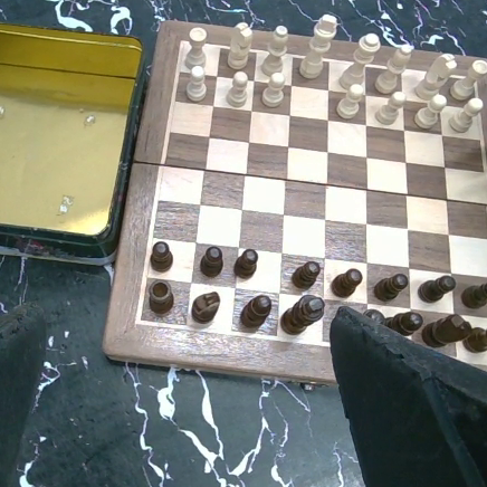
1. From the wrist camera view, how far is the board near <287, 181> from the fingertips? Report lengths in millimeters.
236 millimeters
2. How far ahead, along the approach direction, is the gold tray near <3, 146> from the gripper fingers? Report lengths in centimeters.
23.5 centimeters
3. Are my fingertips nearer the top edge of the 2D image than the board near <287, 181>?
No
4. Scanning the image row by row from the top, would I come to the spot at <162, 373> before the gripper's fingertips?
No
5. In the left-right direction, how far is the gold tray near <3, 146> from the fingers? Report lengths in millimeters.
Left 151 millimeters
